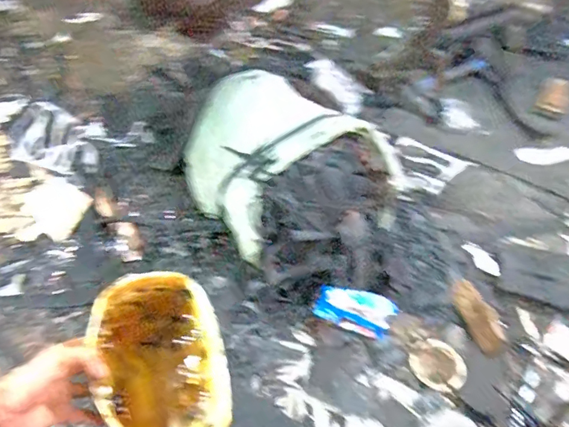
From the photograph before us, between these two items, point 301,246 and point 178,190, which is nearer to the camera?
point 301,246

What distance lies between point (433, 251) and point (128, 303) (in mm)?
1209

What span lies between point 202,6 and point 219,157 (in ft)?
3.93

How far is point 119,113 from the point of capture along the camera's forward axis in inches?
71.68

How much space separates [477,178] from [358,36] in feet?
3.00

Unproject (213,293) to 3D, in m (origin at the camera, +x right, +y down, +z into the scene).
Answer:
(-0.213, 0.240, 1.417)

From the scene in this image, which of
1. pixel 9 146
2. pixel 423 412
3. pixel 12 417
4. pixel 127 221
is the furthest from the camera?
pixel 9 146

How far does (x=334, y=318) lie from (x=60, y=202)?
0.99 m

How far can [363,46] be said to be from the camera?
221.6 cm

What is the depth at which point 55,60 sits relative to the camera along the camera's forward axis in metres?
2.16

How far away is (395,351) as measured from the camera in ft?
4.42

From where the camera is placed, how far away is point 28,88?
80.68 inches

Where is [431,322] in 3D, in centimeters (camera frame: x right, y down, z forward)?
(44.1, 32.6, 141.0)

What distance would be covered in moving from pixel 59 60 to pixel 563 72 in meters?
2.23

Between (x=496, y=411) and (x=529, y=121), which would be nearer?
(x=496, y=411)

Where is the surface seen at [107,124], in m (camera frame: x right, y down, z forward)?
(-0.679, -0.341, 1.810)

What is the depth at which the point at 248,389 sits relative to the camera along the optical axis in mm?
1305

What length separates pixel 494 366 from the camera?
135.5 cm

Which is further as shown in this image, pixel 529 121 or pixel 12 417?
pixel 529 121

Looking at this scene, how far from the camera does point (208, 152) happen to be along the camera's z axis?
60.48 inches

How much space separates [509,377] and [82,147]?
1591mm

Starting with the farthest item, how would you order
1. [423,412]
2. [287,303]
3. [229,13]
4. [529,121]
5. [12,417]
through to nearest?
[229,13] > [529,121] > [287,303] > [423,412] > [12,417]

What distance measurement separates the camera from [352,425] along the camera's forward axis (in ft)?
4.11
